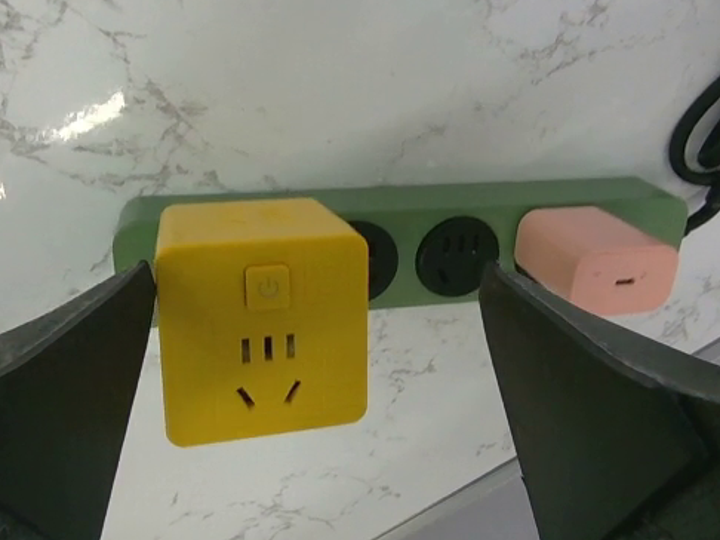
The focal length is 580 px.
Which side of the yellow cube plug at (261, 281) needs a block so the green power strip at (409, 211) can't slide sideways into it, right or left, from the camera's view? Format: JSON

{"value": "right"}

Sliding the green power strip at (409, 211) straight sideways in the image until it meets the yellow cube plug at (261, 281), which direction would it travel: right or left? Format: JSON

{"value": "left"}

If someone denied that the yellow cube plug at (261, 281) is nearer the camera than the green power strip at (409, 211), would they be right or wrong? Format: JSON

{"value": "wrong"}

